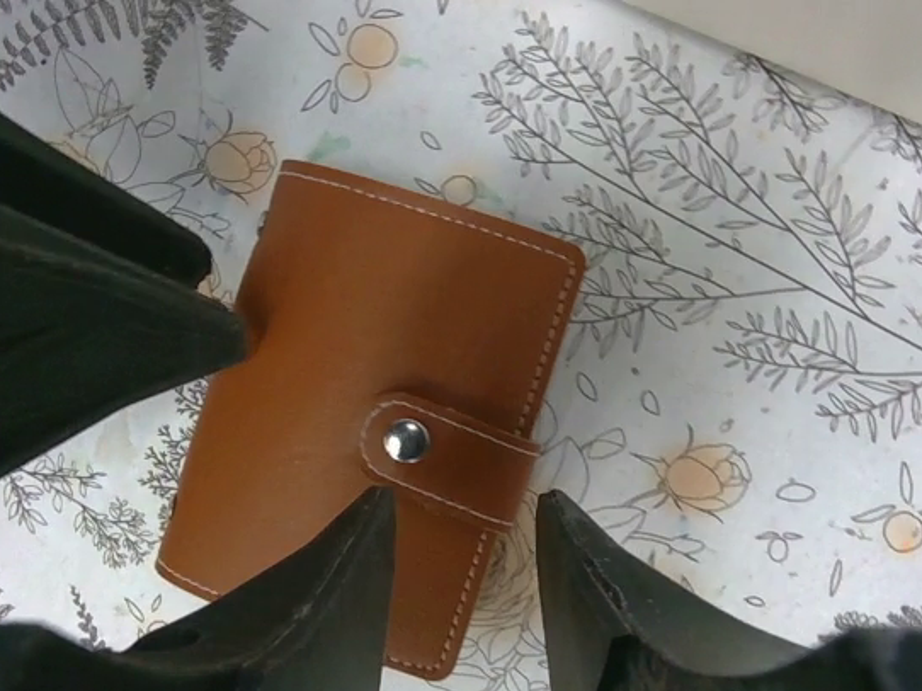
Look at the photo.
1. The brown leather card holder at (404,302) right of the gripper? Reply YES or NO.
NO.
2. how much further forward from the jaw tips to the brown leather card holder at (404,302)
About 4 cm.
